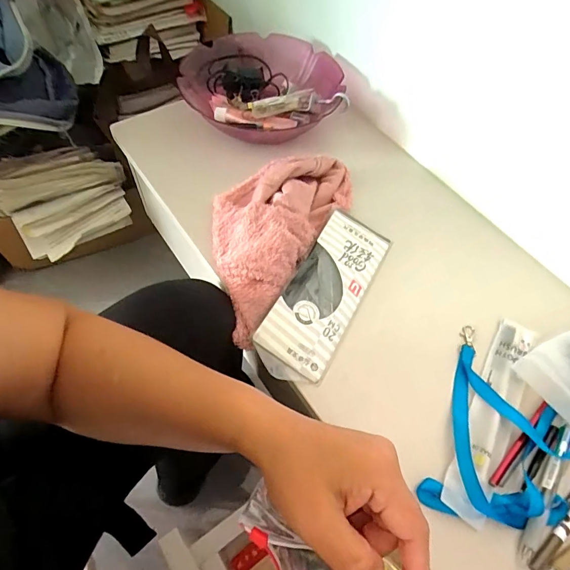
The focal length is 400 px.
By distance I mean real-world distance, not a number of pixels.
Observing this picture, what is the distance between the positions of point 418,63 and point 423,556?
54.80 inches

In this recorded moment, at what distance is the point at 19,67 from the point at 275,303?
2.469 ft

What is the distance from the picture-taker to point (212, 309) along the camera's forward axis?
483 millimetres

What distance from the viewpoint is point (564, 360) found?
1.370ft

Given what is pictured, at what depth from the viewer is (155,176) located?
874 mm

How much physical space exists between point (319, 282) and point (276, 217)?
9.4 centimetres

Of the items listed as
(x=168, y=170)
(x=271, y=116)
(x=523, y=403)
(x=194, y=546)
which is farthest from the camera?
(x=168, y=170)

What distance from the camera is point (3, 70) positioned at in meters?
0.750

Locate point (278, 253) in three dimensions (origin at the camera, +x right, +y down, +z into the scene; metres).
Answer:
(-0.008, -0.036, 0.464)

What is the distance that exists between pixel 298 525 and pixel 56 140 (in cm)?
98.1

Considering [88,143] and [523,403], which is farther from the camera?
[88,143]

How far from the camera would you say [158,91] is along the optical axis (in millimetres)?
1090

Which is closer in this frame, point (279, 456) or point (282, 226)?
point (279, 456)

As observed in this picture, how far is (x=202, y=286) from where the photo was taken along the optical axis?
471 millimetres

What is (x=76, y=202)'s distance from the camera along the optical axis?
89.6cm

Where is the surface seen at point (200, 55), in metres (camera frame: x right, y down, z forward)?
(-0.214, -0.579, 1.017)

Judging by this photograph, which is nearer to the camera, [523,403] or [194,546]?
[194,546]

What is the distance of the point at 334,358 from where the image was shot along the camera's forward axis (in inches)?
16.99

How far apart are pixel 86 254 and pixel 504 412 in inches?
42.93

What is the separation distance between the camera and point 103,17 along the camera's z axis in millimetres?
1756

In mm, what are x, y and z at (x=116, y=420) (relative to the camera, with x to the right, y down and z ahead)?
(-125, 100, 299)

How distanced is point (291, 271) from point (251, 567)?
13.02 inches

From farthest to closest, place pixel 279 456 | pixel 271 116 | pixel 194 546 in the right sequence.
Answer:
pixel 271 116 → pixel 194 546 → pixel 279 456
